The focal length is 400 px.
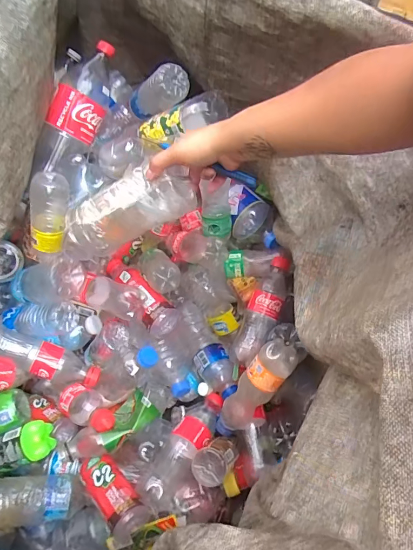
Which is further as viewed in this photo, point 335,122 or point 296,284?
point 296,284

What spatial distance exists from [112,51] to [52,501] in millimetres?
752

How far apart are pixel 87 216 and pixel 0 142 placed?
0.483ft

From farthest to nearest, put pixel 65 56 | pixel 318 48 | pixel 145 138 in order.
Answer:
pixel 65 56 → pixel 145 138 → pixel 318 48

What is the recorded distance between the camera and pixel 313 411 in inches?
19.72

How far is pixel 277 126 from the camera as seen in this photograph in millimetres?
390

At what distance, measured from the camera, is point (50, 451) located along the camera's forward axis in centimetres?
59.6

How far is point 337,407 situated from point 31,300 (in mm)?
495

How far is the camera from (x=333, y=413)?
19.29 inches

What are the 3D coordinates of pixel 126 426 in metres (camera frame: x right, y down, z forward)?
(-0.120, 0.226, 0.594)

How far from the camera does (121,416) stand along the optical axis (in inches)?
24.62

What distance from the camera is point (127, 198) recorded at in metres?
0.497

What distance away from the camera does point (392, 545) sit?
28.0 cm

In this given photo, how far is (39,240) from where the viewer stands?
64.0cm

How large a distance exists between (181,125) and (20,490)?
1.981 feet

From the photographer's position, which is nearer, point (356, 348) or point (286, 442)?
point (356, 348)

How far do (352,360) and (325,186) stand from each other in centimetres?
32.9

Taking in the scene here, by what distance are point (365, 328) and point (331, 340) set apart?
5.9 cm

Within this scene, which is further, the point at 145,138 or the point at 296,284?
the point at 145,138

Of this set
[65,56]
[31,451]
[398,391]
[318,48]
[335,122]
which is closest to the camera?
[398,391]

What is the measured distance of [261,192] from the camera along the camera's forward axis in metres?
0.789

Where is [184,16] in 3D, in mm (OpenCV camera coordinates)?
(-34, -397, 610)

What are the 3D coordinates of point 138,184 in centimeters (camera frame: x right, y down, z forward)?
(-8.4, -11.2, 49.1)
